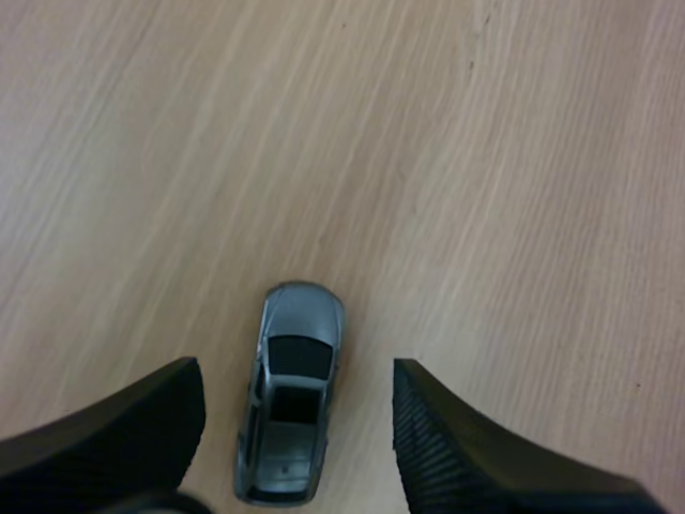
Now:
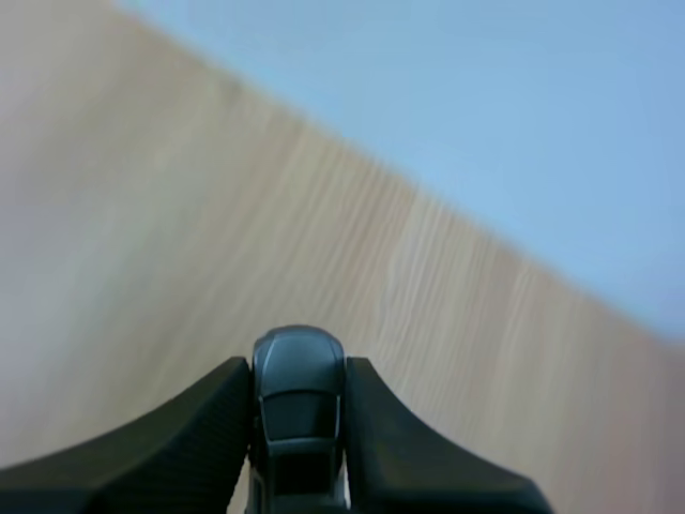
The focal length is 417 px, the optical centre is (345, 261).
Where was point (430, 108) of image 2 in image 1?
out of view
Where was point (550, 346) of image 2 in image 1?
out of view
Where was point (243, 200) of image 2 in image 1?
out of view
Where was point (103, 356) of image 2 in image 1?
[85, 89]
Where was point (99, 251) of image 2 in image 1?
out of view
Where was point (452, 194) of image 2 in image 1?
out of view
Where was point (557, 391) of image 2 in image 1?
out of view
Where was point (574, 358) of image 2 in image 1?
out of view
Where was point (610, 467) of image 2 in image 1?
out of view
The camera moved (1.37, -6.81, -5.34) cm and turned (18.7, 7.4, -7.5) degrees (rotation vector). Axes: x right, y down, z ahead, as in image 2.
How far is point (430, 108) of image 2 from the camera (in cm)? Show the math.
In image 1: out of view, so can't triangulate
Depth ≈ 20.9 cm
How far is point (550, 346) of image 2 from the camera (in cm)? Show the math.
In image 1: out of view, so can't triangulate
Depth ≈ 28.4 cm
